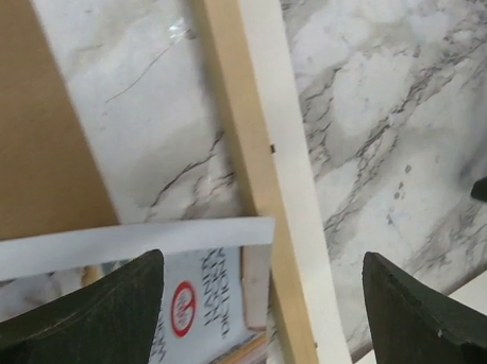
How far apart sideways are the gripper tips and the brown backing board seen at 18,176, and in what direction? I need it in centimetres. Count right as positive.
-9.4
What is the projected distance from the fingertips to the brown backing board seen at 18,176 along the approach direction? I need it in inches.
1.2
